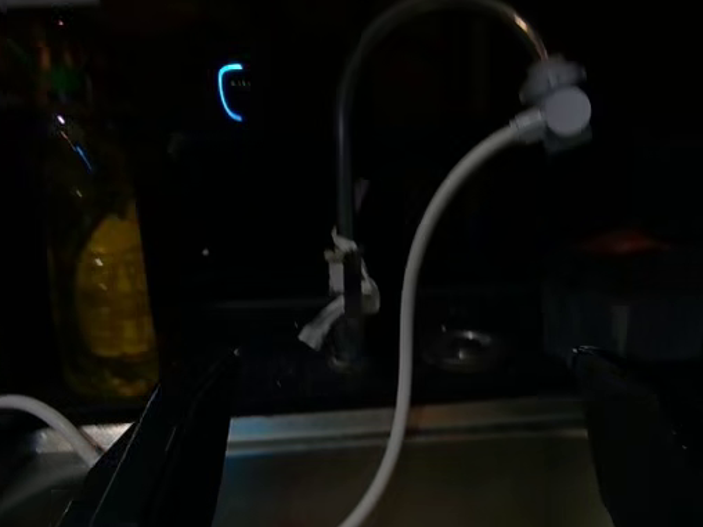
Give me the range from the camera to the point at <483, 2>.
1. 19.2 centimetres
2. 36.0 centimetres
3. 67.3 centimetres
4. 10.3 centimetres

2.

At what distance from the camera does the point at <592, 430> appear?
1. 9.9 centimetres
2. 4.9 centimetres
3. 19.8 centimetres
4. 2.4 centimetres

1.

Work out how far the point at <615, 375> is from the camera's viewpoint.
1. 17.4 centimetres
2. 65.3 centimetres
3. 8.9 centimetres
4. 33.7 centimetres

3.

From the point at <69, 101>, how far is the point at <483, 2>?
1. 65.2 centimetres
2. 29.7 centimetres

2.

